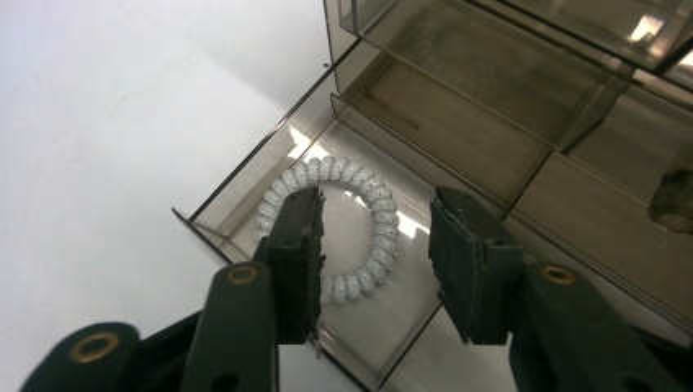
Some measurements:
Depth-wise, the surface at 291,90 exceeds the surface at 471,35 by 2.7 inches.
The depth of the surface at 603,56 is 2.8 inches.
Looking through the camera, the surface at 129,165 is about 5.9 inches away.
Between the surface at 72,20 and the surface at 687,198, the object deeper in the scene is the surface at 72,20.
